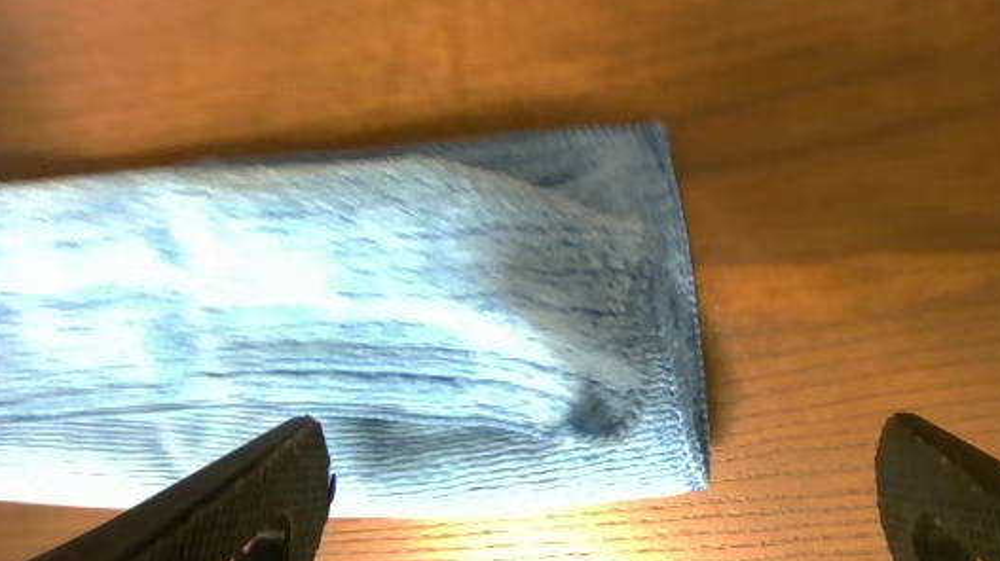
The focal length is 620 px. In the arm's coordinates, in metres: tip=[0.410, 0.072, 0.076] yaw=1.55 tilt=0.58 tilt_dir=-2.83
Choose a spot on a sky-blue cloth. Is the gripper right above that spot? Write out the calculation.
Sky-blue cloth: pixel (424, 294)
Where the gripper would land: (654, 395)
Gap right in the image: about -0.064 m
Gap up in the image: about 0.028 m
Image right, in the arm's axes = (cos(yaw), sin(yaw)) = (cos(1.55), sin(1.55)) = (0.021, 1.000)
Image up, in the arm's axes = (-sin(yaw), cos(yaw)) = (-1.000, 0.021)
Move = gap right * image right + gap up * image up = -0.064 * (0.021, 1.000) + 0.028 * (-1.000, 0.021) = (-0.029, -0.063) m
Target = tip + move = (0.410, 0.072) + (-0.029, -0.063) = (0.381, 0.009) m
Distance to move = sqrt((-0.029)^2 + (-0.063)^2) = 0.069 m
Lined up (within 0.02 m)? 0.069 >= 0.02, so no
